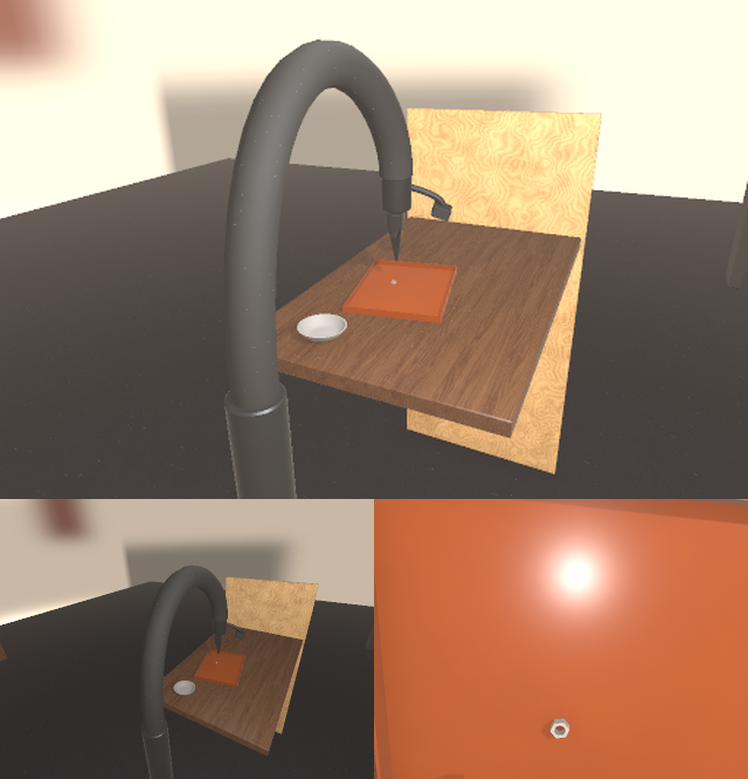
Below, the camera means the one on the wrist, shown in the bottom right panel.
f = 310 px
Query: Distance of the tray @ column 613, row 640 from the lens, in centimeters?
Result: 17
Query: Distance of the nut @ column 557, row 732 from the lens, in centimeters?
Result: 18
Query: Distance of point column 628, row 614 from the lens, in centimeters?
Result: 16
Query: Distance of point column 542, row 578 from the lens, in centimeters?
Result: 16
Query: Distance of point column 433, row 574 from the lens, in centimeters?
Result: 16
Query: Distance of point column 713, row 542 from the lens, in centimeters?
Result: 15
